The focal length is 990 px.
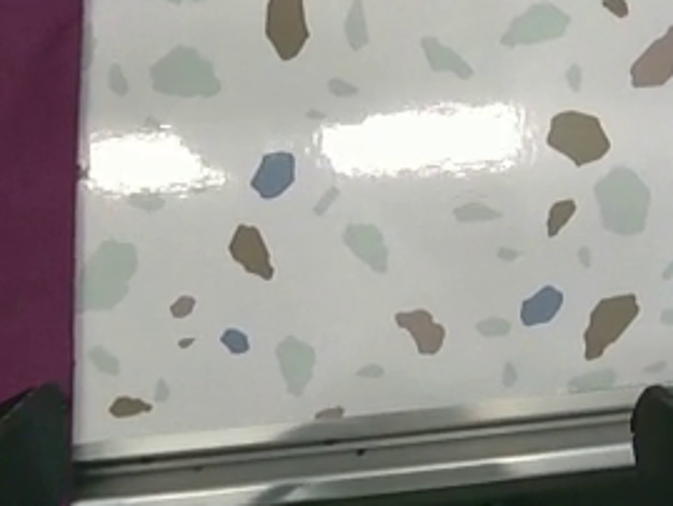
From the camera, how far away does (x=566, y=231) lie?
1.055ft

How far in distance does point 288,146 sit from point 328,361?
7.4 centimetres

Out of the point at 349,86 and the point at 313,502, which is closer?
the point at 349,86

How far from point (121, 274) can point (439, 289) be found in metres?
0.102

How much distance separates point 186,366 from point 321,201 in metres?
0.070

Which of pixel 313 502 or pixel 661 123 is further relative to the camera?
pixel 313 502

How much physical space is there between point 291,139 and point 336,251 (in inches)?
1.54

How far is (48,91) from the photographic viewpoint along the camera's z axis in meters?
0.288

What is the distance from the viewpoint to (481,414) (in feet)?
1.117

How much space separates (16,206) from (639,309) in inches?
8.09

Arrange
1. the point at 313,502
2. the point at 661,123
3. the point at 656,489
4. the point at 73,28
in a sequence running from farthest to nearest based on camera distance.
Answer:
the point at 313,502 → the point at 661,123 → the point at 73,28 → the point at 656,489

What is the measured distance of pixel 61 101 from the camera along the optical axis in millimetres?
289

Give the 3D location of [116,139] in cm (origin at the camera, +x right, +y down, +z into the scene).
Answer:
(-6.5, -3.4, 29.6)

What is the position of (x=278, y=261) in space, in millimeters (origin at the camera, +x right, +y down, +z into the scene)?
(-18, 3, 314)

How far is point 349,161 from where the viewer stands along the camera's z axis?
0.306 metres

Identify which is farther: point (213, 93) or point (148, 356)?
point (148, 356)

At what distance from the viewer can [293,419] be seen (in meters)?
0.333

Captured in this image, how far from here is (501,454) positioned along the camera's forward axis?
0.346 meters

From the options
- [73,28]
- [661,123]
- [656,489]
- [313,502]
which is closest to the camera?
[656,489]

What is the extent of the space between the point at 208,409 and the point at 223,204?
71 mm

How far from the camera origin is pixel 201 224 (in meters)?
0.307

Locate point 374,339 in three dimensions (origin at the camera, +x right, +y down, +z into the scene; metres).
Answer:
(0.013, 0.029, 0.326)

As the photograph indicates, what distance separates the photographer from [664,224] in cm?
32.5
